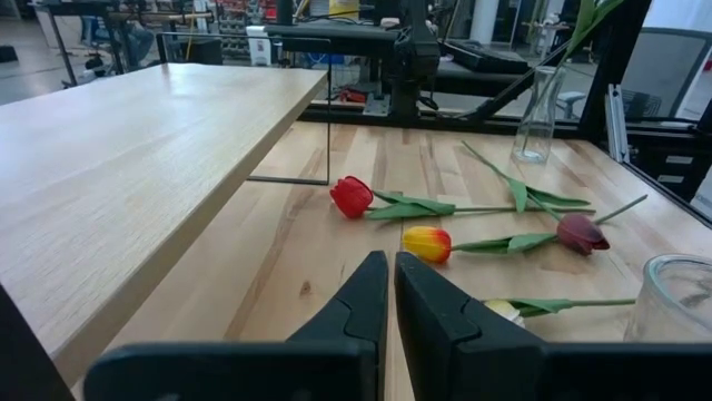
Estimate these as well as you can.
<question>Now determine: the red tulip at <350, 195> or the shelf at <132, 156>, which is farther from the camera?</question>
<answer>red tulip</answer>
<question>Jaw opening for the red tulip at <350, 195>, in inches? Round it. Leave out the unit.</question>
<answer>2</answer>
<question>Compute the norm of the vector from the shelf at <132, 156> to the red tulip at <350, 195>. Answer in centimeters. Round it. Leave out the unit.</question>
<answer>25</answer>
